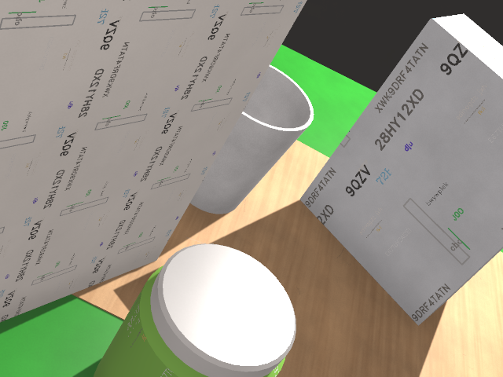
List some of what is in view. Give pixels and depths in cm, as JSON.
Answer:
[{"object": "jar", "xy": [204, 320], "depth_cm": 34.8}]

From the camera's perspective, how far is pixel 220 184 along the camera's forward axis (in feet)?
1.808

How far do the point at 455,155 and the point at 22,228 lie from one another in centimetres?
33.7

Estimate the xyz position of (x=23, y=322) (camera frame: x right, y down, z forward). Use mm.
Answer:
(-145, 85, 431)

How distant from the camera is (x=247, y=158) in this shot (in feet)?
1.729

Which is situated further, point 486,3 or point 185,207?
point 486,3

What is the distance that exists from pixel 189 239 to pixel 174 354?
0.208 m

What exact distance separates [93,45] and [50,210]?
4.40 inches

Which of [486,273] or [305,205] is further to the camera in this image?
[486,273]

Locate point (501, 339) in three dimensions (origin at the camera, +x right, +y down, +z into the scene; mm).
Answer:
(236, 143, 639)

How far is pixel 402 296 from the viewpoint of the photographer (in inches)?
23.65

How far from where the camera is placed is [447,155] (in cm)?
54.0

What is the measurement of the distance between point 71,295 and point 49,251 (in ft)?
0.247

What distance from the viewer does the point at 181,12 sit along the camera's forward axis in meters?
0.308

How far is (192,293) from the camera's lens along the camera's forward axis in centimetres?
35.7

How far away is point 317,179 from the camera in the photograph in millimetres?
628

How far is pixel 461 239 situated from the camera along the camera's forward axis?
55.0 centimetres
